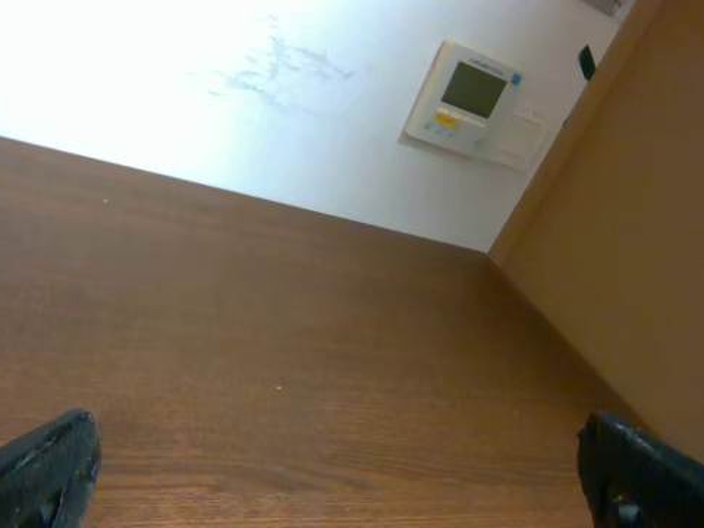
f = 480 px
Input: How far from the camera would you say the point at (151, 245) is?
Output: I'd say 442 millimeters.
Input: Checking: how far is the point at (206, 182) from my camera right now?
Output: The depth is 604 millimeters.
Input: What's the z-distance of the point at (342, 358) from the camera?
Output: Looks like 414 millimeters.
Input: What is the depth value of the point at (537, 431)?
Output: I'd say 438 millimeters.
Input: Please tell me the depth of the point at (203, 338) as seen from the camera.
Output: 365 millimeters.
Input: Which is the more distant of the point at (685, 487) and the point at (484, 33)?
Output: The point at (484, 33) is further away.
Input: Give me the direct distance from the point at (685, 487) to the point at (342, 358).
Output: About 354 millimeters, straight-line.
